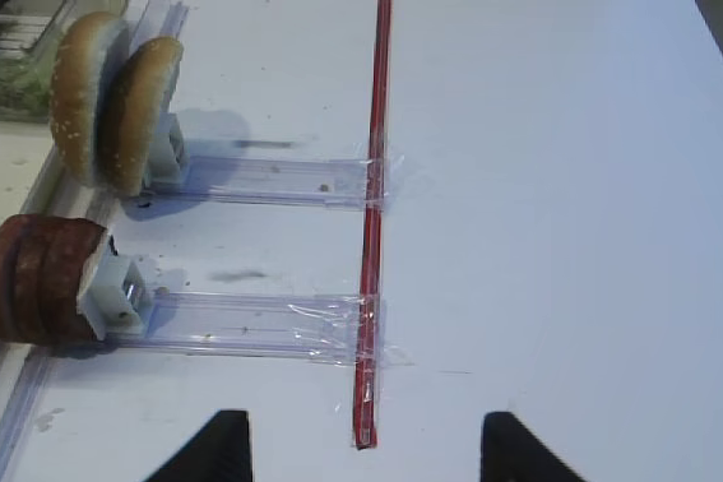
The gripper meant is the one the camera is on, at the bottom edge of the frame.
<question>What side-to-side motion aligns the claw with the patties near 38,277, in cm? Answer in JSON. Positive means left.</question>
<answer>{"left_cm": 14.6}</answer>
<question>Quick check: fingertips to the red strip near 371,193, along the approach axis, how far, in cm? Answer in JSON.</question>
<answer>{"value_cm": 29.2}</answer>
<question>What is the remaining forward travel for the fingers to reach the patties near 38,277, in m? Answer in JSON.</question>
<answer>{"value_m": 0.166}</answer>
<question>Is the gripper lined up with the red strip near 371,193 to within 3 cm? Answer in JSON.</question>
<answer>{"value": true}</answer>
